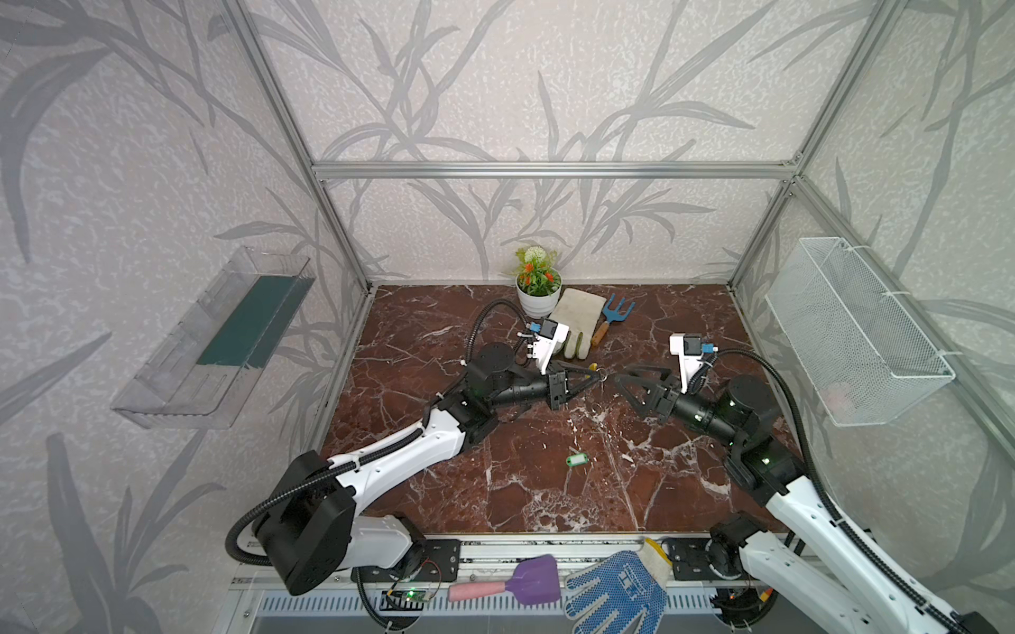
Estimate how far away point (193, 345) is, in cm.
65.4
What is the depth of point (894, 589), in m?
0.42
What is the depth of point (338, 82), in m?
0.83
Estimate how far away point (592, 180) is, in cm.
102.7
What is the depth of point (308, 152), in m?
0.93
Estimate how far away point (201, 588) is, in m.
0.67
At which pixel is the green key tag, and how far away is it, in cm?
(574, 460), 87.9 cm
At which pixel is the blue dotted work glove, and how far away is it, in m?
(636, 581), 0.724 m
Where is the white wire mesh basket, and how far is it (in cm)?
(855, 365), 79.7 cm
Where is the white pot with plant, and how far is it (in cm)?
(539, 280), 102.8 cm
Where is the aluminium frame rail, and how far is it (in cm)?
(321, 168), 95.9 cm
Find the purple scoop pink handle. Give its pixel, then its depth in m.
(536, 580), 0.726 m
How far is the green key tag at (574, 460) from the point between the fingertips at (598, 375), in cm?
29.1
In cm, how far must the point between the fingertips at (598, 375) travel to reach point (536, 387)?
11.9
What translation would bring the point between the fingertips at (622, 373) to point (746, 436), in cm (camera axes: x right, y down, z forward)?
14.0, 6.7, -14.1
